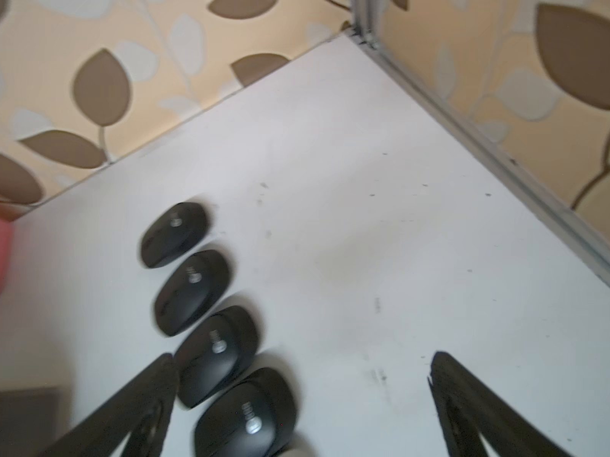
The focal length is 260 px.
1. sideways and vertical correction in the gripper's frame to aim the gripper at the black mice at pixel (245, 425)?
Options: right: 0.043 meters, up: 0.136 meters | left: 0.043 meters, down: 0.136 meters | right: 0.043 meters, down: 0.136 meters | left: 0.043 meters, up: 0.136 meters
left: 0.043 meters, down: 0.136 meters
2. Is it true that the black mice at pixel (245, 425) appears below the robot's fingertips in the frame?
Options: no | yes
yes
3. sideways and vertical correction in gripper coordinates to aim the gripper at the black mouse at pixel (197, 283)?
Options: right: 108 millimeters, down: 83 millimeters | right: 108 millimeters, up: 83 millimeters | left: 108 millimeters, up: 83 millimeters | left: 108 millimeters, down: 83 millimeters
left: 108 millimeters, down: 83 millimeters
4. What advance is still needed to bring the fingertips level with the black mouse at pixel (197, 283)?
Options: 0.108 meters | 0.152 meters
0.152 meters
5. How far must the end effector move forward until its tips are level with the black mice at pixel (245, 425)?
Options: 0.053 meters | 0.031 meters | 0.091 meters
0.053 meters
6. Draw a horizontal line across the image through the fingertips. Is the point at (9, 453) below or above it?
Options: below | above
below
